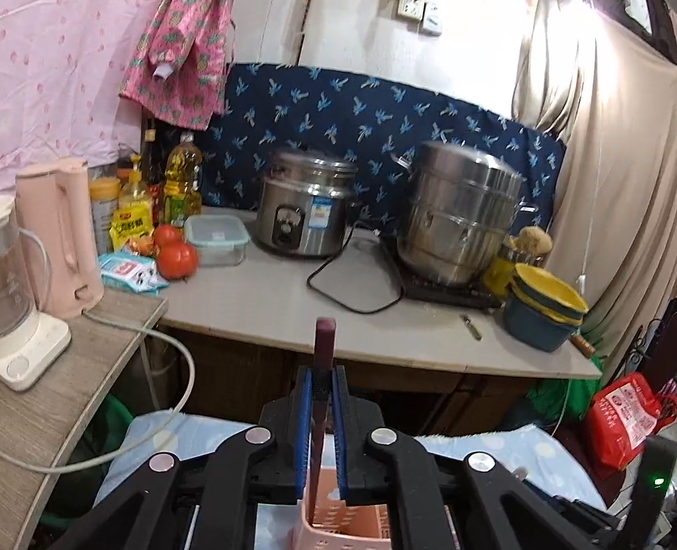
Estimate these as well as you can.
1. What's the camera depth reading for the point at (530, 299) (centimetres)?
62.5
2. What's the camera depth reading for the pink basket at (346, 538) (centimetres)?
16.0
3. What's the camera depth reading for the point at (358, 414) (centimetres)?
8.6
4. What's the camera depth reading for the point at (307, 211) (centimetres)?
72.2
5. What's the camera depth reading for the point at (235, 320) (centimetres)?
52.7
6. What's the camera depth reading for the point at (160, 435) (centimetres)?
31.2
